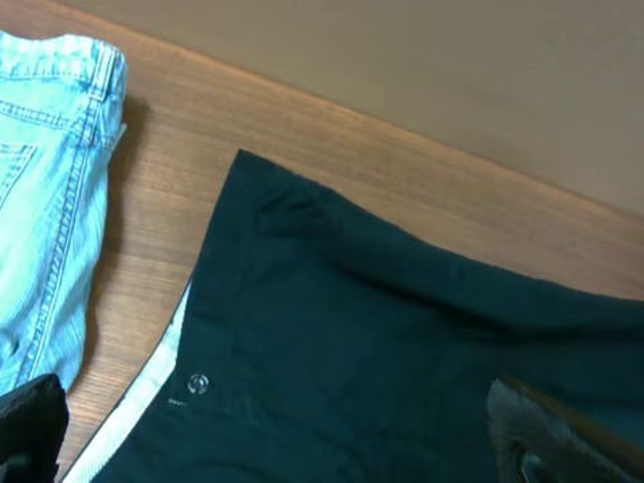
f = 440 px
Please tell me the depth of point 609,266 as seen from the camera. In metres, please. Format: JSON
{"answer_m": 0.573}
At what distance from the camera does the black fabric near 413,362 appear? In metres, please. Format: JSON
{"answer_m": 0.408}
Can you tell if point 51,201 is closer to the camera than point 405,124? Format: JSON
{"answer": true}
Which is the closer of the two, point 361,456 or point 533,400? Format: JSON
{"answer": "point 533,400"}
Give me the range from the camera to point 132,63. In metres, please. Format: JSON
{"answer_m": 0.433}
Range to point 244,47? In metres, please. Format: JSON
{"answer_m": 0.456}
